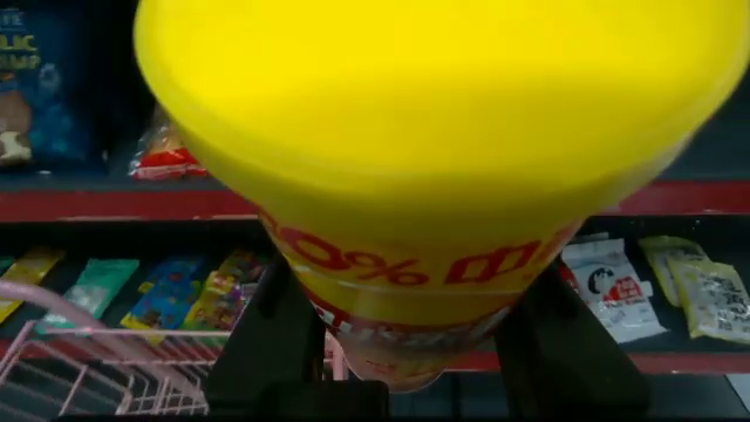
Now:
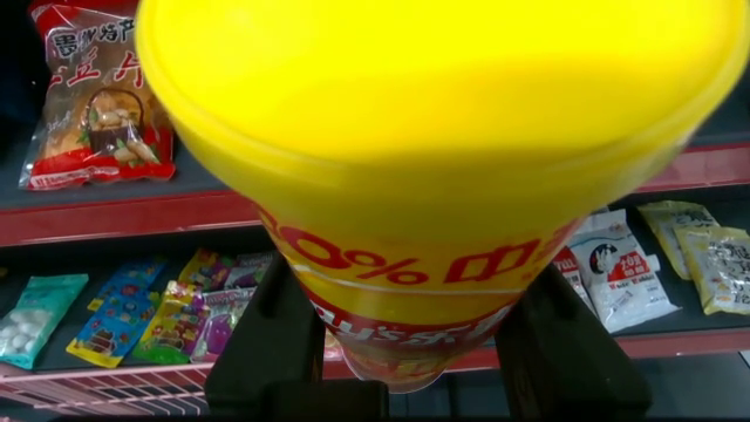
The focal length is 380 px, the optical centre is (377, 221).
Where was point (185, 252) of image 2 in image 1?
[225, 248]
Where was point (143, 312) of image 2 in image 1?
[187, 297]
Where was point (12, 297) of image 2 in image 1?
[73, 273]
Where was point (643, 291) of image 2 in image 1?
[636, 312]
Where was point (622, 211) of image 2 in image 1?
[621, 240]
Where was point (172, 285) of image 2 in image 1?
[213, 275]
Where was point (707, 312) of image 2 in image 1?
[692, 335]
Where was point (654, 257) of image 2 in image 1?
[647, 283]
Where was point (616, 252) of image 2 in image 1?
[613, 276]
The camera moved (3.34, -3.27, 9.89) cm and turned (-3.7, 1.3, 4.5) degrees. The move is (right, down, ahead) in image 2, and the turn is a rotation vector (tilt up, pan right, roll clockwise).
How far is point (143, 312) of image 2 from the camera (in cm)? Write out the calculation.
In image 1: (187, 297)
Lens distortion: small
Corrected for the turn = (187, 297) rotated by (3.7, -1.3, -4.5) degrees = (184, 287)
Disparity in x = 184 - 143 = 41 px
Pixels from centre = 184 - 377 = -193 px
Depth = (focal length × move right - pixels from centre × move ahead) / disparity = (380 × 3.34 - (-193) × 9.89) / 41 = (1269.2 - (-1908.77)) / 41 = 3177.97 / 41 = 77.5 cm
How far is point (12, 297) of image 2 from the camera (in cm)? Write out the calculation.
In image 1: (73, 273)
Lens distortion: small
Corrected for the turn = (73, 273) rotated by (3.7, -1.3, -4.5) degrees = (66, 273)
Disparity in x = 66 - 12 = 54 px
Pixels from centre = 66 - 377 = -311 px
Depth = (focal length × move right - pixels from centre × move ahead) / disparity = (380 × 3.34 - (-311) × 9.89) / 54 = (1269.2 - (-3075.79)) / 54 = 4344.99 / 54 = 80.5 cm
